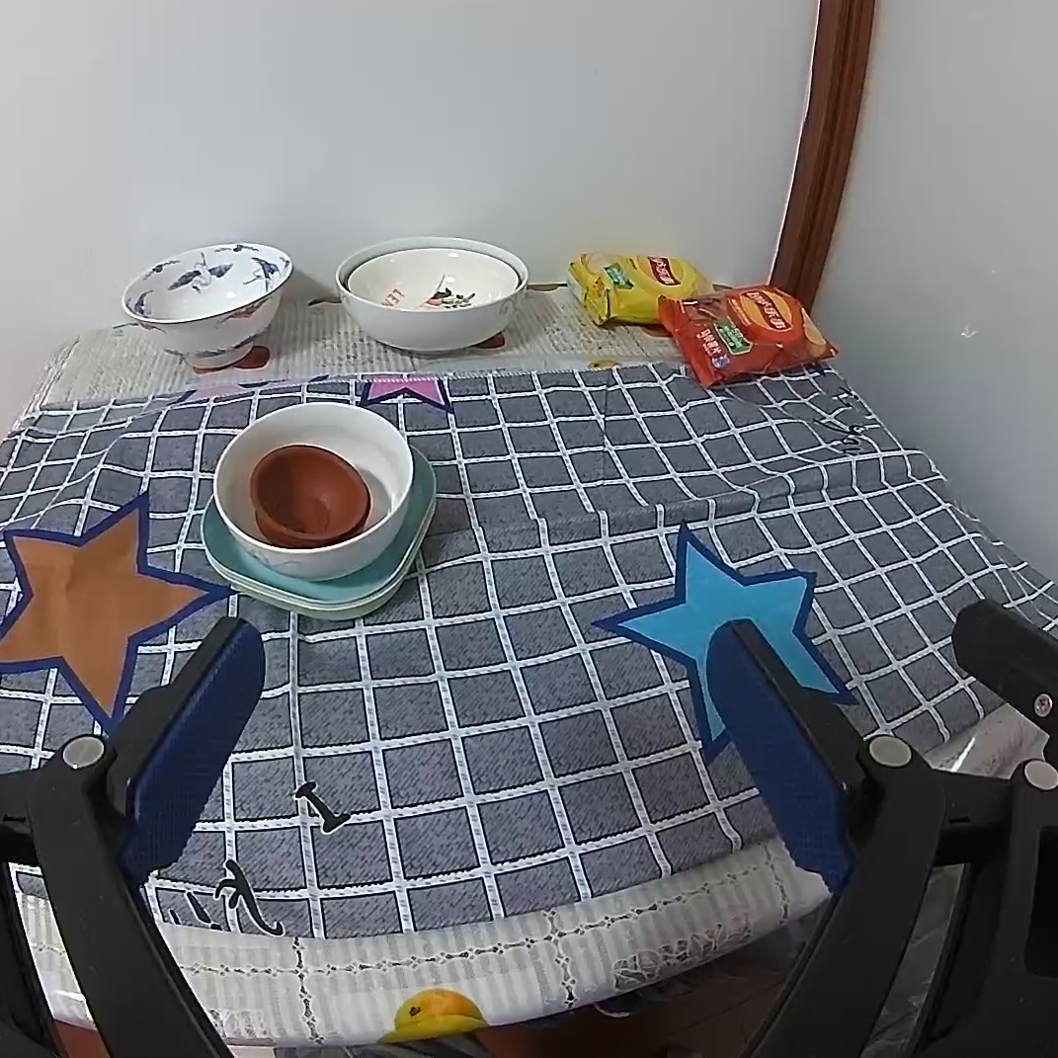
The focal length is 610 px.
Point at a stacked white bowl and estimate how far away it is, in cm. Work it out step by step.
Pixel: (387, 479)
Endpoints: (213, 490), (410, 490)
Size in the image = 410 - 213 = 197 px
True size ~ 12.0 cm
Depth = focal length * true size / size in the image = 610 * 12.0 / 197 = 37.2 cm
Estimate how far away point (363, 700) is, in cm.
31.6
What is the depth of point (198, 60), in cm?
48.0
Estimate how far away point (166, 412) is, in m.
0.47
